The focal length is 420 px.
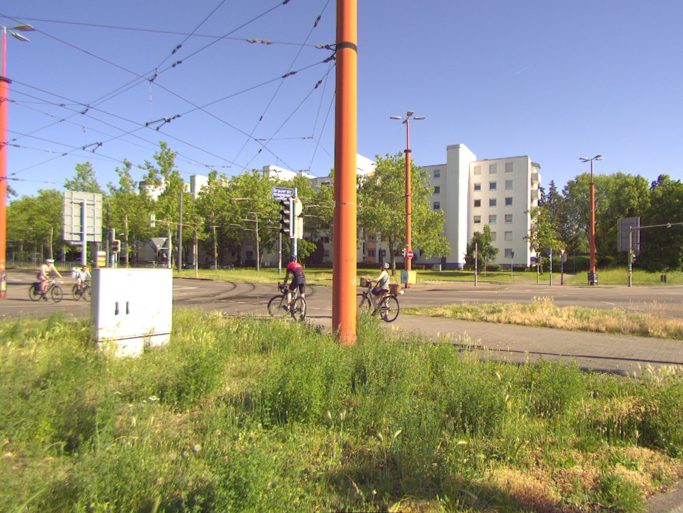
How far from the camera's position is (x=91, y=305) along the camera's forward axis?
689 centimetres

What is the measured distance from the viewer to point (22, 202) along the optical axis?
6351 cm

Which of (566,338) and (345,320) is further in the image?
(566,338)

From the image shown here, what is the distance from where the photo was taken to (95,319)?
6.71 meters

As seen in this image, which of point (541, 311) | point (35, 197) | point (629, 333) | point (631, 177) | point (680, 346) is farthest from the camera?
point (631, 177)

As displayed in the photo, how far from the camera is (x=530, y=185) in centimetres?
7353

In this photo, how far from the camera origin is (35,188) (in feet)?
215

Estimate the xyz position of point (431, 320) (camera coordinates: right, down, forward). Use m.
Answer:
(2.46, 1.68, 11.26)

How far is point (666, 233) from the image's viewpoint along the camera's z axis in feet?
191

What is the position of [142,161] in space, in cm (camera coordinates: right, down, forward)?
(-2099, -969, 4608)

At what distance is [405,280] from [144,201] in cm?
3048

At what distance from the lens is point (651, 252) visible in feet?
181

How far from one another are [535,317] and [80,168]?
6221cm

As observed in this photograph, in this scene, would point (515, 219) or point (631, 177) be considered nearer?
point (515, 219)

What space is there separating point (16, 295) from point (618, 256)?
6644cm

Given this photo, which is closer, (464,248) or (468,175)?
(464,248)

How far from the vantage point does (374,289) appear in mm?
12002

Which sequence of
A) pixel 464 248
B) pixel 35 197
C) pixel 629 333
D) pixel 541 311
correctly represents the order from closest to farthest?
1. pixel 629 333
2. pixel 541 311
3. pixel 464 248
4. pixel 35 197

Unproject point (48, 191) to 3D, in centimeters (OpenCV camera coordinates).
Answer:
(-4312, -920, 6500)

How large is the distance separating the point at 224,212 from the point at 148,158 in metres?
15.5

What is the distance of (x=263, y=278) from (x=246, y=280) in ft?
6.83

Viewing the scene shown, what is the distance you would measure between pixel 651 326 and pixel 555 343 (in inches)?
132

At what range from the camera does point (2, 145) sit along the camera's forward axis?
21.2m
